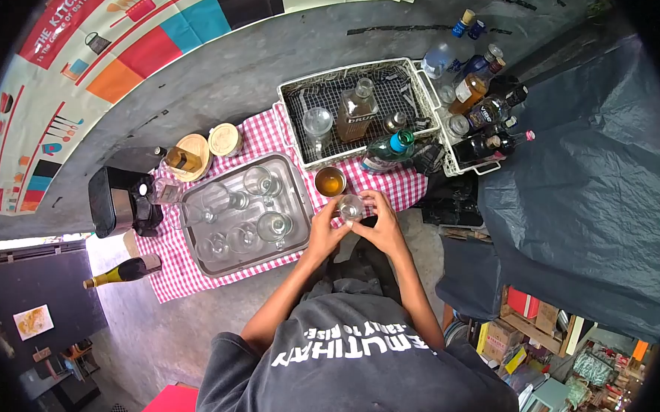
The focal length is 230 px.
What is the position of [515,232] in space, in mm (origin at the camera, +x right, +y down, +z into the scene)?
(665, 91, 621)

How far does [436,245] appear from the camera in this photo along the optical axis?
55.40 inches

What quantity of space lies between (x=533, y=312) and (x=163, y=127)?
59.10 inches

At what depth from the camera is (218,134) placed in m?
0.61

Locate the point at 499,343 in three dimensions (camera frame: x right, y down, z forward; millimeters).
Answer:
(846, 675, 751)

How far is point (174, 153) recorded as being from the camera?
19.53 inches

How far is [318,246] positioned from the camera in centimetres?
45.6

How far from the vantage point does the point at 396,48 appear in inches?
20.72

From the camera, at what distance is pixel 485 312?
851 millimetres

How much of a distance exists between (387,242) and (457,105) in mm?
538

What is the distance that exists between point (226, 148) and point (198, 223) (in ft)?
0.84

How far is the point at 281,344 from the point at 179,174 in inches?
24.17

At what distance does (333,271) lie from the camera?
59.0 centimetres

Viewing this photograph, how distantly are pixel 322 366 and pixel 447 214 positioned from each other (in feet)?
3.27

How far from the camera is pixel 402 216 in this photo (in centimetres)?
137.8

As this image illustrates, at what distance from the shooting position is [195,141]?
0.63 meters

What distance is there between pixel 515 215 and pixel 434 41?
0.65m

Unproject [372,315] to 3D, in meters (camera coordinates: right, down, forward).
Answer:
(0.066, 0.168, 0.321)
